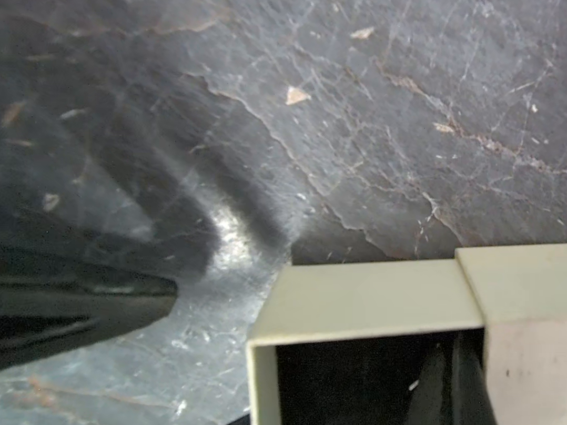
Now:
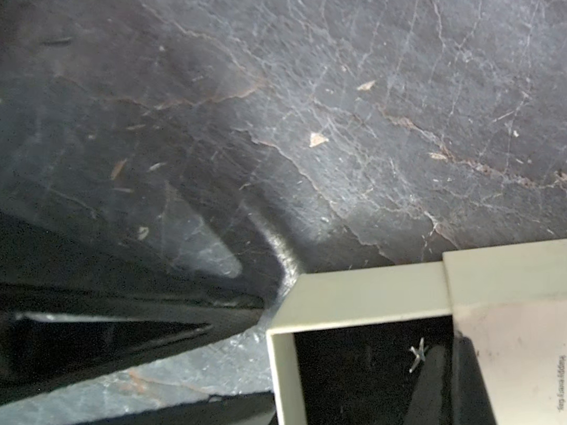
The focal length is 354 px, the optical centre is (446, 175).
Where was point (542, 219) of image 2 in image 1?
[553, 207]
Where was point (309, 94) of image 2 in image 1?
[288, 37]
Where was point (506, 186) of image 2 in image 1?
[518, 168]
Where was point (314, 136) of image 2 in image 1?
[292, 91]
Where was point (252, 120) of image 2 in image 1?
[210, 63]
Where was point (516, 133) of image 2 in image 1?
[534, 107]
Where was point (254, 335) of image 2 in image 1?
[203, 334]
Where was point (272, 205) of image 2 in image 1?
[234, 175]
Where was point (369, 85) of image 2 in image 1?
[366, 33]
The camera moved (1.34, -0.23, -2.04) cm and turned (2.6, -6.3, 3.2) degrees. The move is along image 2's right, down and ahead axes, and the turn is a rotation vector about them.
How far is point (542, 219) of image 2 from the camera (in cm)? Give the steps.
Same point in image 1: (553, 207)
Lens distortion: small
Corrected for the turn = (553, 207) rotated by (-2.6, 6.3, -3.2) degrees = (600, 218)
Parallax in x = 600 - 542 = 58 px
Pixels from centre = 600 - 446 = 154 px
Depth = (focal length × move right - pixels from centre × move ahead) / parallax = (354 × 1.34 - 154 × (-2.04)) / 58 = (474.36 - (-314.16)) / 58 = 788.52 / 58 = 13.6 cm
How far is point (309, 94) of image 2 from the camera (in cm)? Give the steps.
Same point in image 1: (288, 37)
Lens distortion: small, but non-square pixels can throw off triangulation
Estimated depth ≈ 12.0 cm
